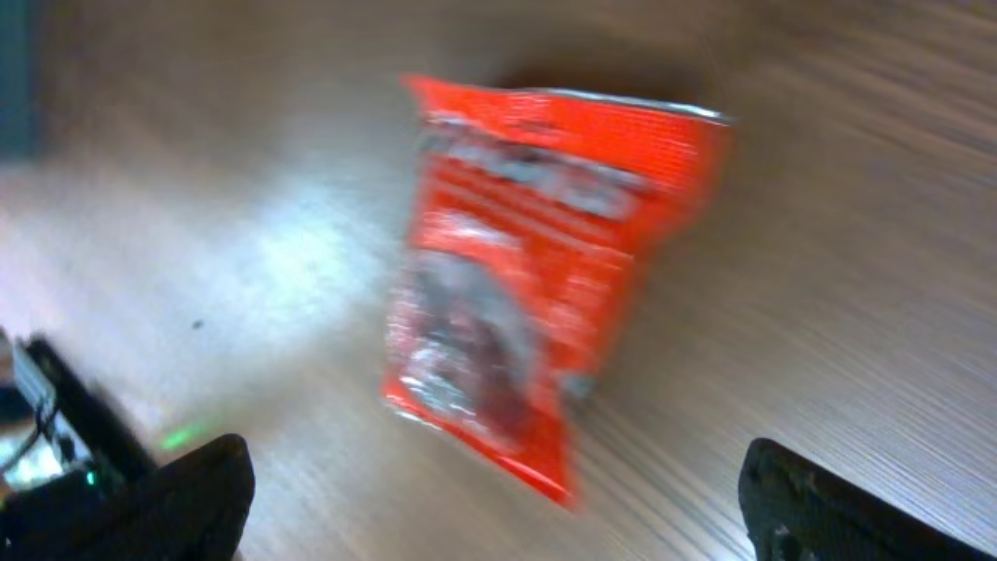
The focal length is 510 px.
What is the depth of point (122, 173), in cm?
38.4
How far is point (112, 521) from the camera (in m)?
0.063
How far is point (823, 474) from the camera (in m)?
0.076
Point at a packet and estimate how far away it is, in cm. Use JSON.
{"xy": [566, 172], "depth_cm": 18.0}
